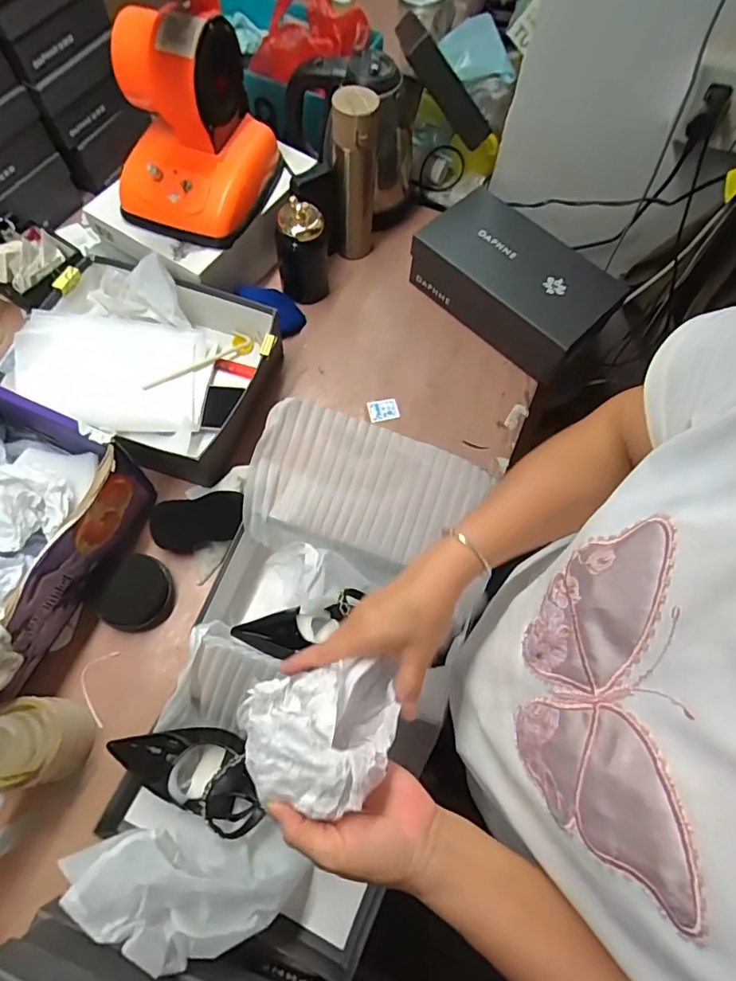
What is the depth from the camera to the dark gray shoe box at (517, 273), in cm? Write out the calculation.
Edges: (431, 221), (580, 336)
Physical size parallel to the image plane ≈ 30.5 cm
Apparent size = √((580 - 431)² + (336 - 221)²) = 188 px
Focal length ≈ 510 px
Distance from the camera = focal length × physical size / apparent size = 510 × 30.5 / 188 = 82.7 cm
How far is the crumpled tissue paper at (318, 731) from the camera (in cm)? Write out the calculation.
Edges: (236, 723), (398, 723)
Physical size parallel to the image plane ≈ 11.7 cm
Apparent size = 398 - 236 = 162 px
Distance from the camera = focal length × physical size / apparent size = 510 × 11.7 / 162 = 36.8 cm
